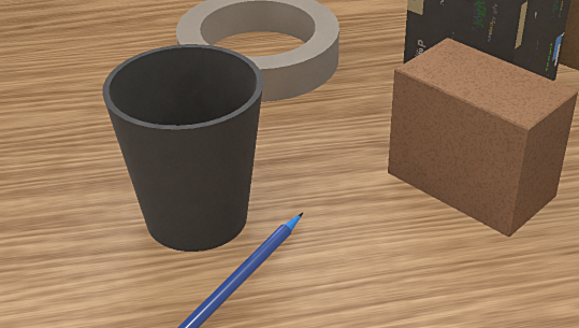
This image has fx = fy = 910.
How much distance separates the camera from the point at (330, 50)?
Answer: 579 mm
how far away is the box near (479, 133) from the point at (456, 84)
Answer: 29 mm
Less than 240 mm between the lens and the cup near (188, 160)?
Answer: nope
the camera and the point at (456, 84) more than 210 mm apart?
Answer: yep
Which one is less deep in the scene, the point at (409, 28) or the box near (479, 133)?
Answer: the box near (479, 133)
